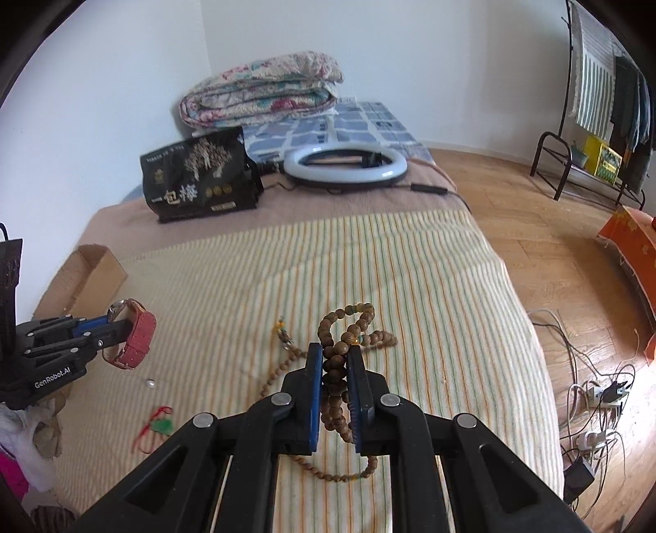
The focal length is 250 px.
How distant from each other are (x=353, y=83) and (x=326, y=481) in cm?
166.5

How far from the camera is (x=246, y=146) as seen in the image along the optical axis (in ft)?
2.351

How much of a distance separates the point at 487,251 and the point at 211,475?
14.52 inches

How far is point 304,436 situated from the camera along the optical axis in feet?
0.202

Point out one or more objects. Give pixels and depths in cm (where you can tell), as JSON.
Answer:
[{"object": "small pearl", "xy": [150, 383], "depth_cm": 20.9}, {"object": "clothes rack", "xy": [566, 160]}, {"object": "wooden bead necklace", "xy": [346, 324]}]

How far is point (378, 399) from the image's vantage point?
0.075m

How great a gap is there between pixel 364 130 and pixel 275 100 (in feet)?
1.498

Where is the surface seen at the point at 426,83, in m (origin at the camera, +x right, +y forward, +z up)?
(0.586, 1.080, 1.221)

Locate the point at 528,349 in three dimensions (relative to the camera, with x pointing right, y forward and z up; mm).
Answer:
(220, 210, -72)

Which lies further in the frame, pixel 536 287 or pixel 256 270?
pixel 536 287

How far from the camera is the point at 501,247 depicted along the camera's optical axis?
783 mm

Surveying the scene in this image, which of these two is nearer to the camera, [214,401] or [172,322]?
[214,401]

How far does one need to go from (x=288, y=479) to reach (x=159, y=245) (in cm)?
41.9

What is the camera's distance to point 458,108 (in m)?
1.171

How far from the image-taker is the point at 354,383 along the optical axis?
8.5 centimetres

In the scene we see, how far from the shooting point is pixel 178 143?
33.3 cm

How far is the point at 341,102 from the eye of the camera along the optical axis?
1180 millimetres

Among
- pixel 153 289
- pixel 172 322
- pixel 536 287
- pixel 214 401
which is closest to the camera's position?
pixel 214 401
